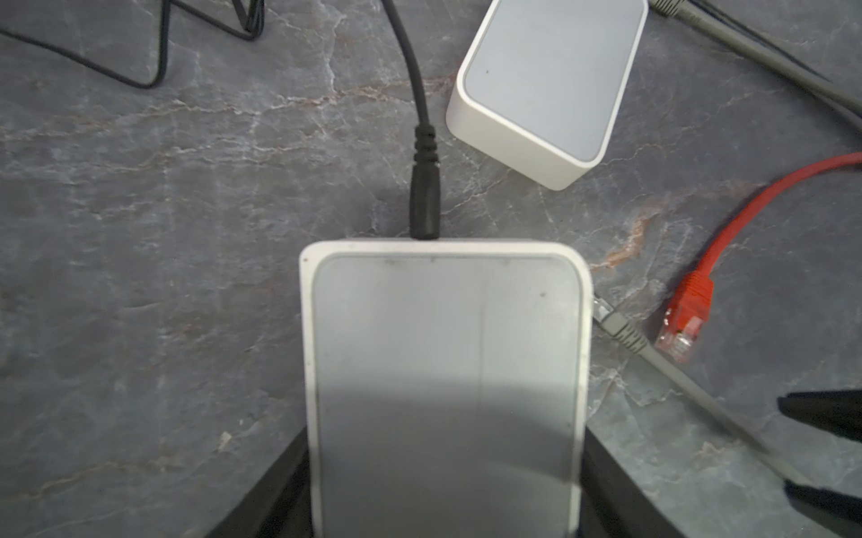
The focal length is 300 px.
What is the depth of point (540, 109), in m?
0.13
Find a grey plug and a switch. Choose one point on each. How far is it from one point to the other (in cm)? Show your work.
Grey plug: pixel (606, 317), depth ~ 13.5 cm
Switch: pixel (443, 372), depth ~ 6.9 cm
Gap across the image ~ 7.4 cm
Depth gap = 13.5 - 6.9 = 6.6 cm
Straight-line distance = sqrt(gap across the image**2 + depth gap**2) = sqrt(7.4**2 + 6.6**2) = 9.9 cm
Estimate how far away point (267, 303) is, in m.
0.12
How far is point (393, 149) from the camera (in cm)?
13.6
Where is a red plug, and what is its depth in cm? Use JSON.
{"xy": [686, 317], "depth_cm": 13.7}
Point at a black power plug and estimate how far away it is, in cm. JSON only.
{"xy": [424, 205], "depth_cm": 7.7}
